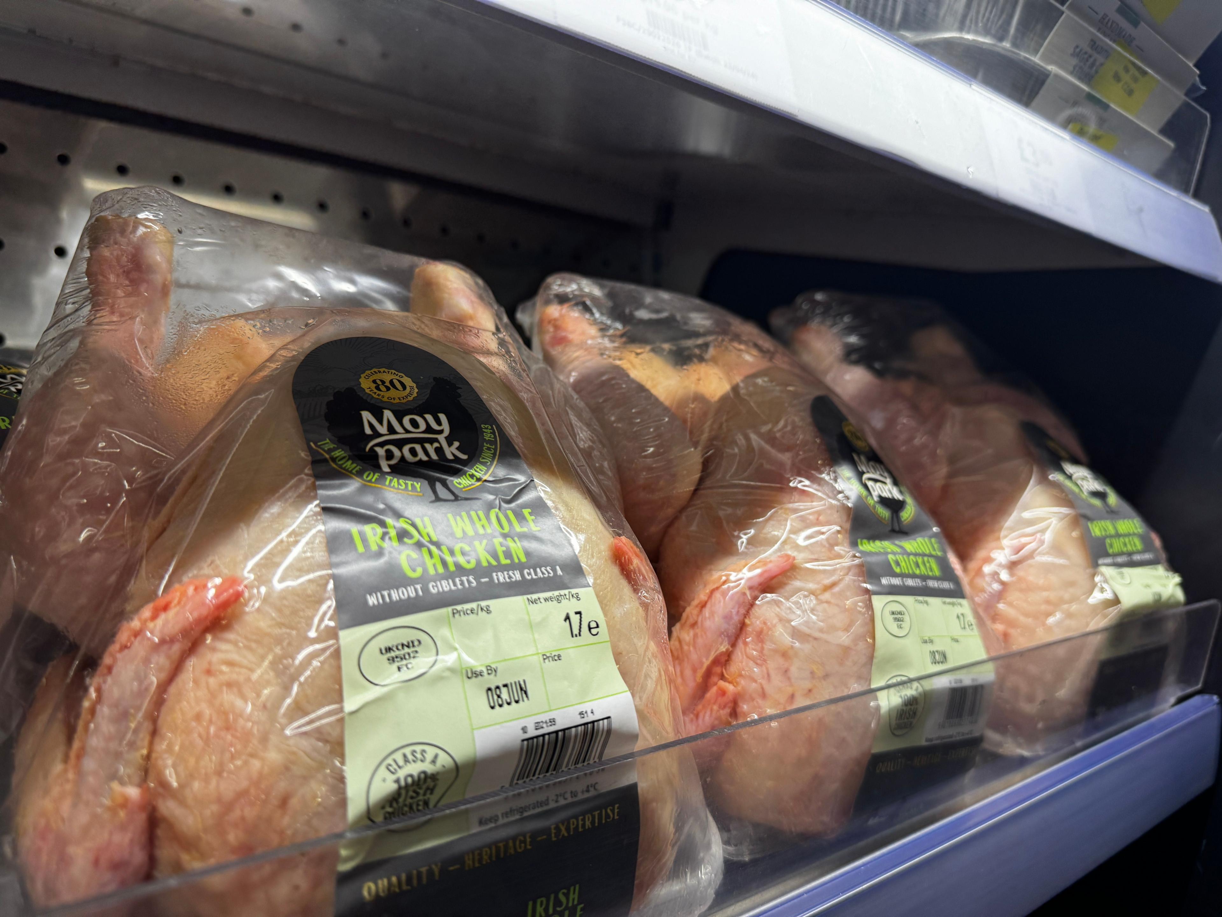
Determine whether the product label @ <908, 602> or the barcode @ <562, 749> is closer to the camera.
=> The barcode
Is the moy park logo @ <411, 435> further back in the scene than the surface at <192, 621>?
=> Yes
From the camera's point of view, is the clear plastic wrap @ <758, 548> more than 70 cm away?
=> No
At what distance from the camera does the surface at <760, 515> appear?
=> Roughly 42.6 cm
